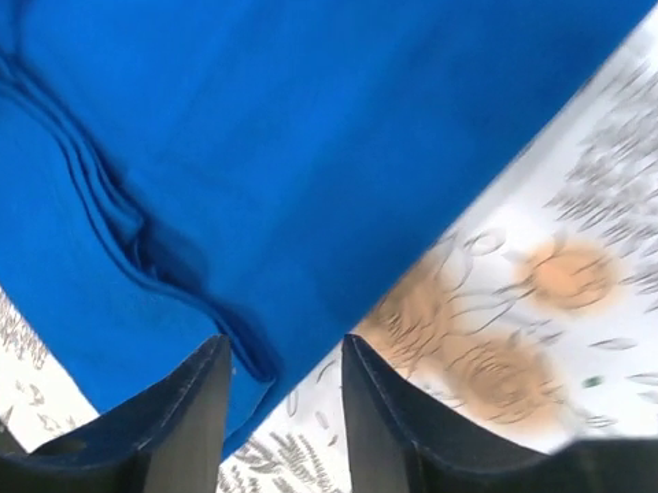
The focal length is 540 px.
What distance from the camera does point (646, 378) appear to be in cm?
15.0

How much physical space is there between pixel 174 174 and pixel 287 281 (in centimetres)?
5.9

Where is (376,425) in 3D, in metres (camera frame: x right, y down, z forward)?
(0.008, 0.029, 0.087)

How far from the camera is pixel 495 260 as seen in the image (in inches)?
6.37

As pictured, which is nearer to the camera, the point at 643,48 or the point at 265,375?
the point at 643,48

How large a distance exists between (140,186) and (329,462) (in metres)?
0.13

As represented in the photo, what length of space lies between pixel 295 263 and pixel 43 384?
190 millimetres

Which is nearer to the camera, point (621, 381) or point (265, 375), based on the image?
point (621, 381)

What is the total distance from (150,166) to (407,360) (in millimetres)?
120

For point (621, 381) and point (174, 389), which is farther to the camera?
point (621, 381)

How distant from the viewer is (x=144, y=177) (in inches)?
8.11

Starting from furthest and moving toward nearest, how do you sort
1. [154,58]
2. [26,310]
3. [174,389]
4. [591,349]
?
[26,310] > [154,58] > [591,349] > [174,389]

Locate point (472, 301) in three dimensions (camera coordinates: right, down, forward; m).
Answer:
(0.044, 0.017, 0.167)

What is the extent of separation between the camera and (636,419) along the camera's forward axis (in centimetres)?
15.3

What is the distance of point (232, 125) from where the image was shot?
185 mm

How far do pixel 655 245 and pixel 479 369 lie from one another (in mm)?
60

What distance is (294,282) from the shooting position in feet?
0.61

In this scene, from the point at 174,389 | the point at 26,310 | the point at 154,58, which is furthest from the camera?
the point at 26,310

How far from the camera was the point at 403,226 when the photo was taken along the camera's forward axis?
6.58 inches

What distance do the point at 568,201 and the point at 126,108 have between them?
0.16 metres

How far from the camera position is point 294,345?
7.61 inches

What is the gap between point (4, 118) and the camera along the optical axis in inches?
8.87

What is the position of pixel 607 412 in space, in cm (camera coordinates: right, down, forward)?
(8.0, 4.8, 15.7)
